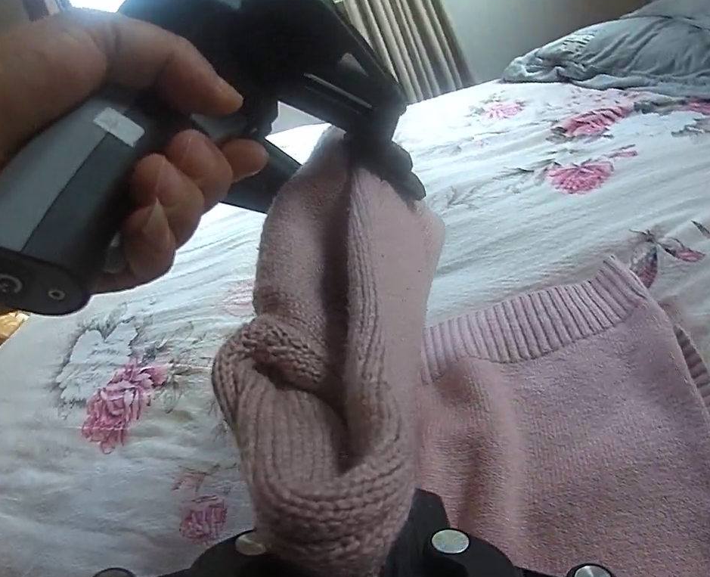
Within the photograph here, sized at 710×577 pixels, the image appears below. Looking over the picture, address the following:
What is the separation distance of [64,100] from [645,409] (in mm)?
324

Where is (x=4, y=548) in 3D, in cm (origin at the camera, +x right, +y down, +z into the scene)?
(-33.4, 23.5, 29.2)

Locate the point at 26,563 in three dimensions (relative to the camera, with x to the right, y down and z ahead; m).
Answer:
(-0.290, 0.232, 0.277)

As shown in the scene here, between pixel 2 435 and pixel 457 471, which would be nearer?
pixel 457 471

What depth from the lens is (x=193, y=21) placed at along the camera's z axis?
14.1 centimetres

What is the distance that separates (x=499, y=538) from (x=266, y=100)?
24.7 centimetres

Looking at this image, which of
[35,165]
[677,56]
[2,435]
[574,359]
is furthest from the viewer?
[677,56]

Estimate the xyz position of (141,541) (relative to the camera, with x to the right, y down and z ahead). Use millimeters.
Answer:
(-163, 188, 287)

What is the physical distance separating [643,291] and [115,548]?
45.7 centimetres

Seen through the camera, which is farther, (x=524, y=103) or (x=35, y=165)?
(x=524, y=103)

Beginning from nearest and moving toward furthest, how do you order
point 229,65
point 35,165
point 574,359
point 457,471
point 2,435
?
1. point 35,165
2. point 229,65
3. point 457,471
4. point 574,359
5. point 2,435

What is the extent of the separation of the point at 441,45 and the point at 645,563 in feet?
5.808

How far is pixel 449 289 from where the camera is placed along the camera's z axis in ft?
1.435

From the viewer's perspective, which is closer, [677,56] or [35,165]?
[35,165]

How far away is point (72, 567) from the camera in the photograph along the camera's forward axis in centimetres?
27.2

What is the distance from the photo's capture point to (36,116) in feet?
0.318

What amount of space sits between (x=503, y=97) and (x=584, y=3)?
1.072 metres

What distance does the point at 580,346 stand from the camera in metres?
0.313

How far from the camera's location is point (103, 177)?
0.107m

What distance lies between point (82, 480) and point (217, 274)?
0.320 metres

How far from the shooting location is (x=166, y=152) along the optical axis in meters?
0.130

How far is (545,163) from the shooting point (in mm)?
557

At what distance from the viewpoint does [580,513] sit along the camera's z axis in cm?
21.4
